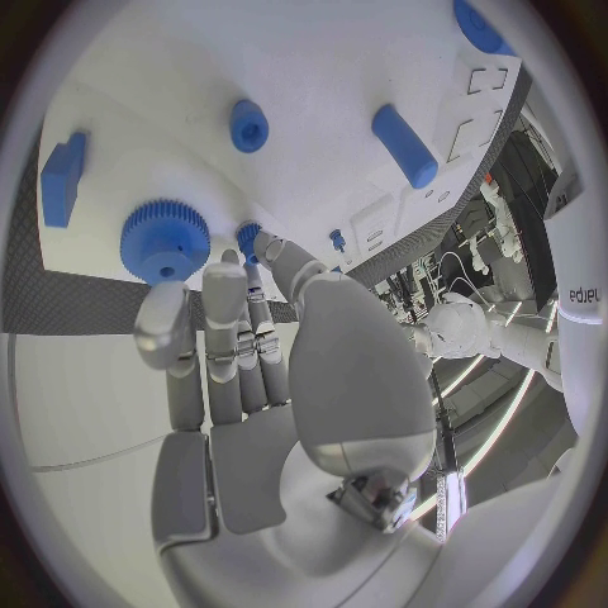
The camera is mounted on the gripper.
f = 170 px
> camera to the spot at pixel [423, 205] distance pls
I need it in millimetres.
195
> For this image, determine the depth of the large blue gear near [165, 237]. I need it in millimetres.
80
> The spot at pixel [199, 217] and the small blue gear near [250, 234]: which of them is farther from the lens?
small blue gear near [250, 234]
> Depth of the spot at pixel [246, 212] from the viewer? I need it in millimetres.
115
> Is the spot at pixel [351, 256] farther from the camera than the spot at pixel [393, 165], or is it the other way around?
spot at pixel [351, 256]
> Is it the spot at pixel [417, 146] or the spot at pixel [285, 229] that's closer to the camera?
spot at pixel [417, 146]
> Find the distance between the spot at pixel [246, 212] and the large blue gear near [165, 237]. I need it in millimetres.
58
